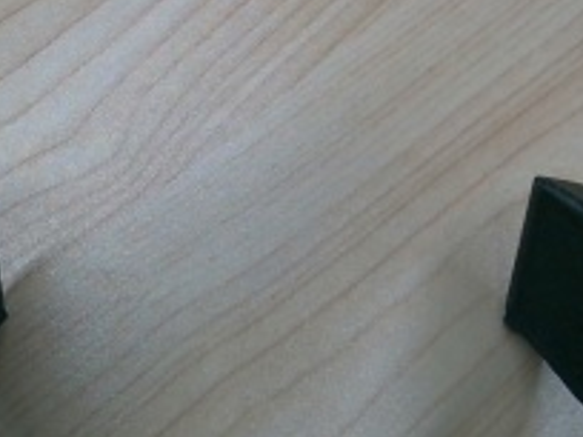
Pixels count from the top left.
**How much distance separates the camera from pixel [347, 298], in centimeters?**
11.1 centimeters

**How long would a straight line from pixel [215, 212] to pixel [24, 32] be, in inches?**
2.3 inches

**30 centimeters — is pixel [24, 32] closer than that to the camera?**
yes

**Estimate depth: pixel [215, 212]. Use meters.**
0.115 meters

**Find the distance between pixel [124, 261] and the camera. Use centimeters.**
10.9 centimeters

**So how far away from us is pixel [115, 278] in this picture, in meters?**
0.107 meters

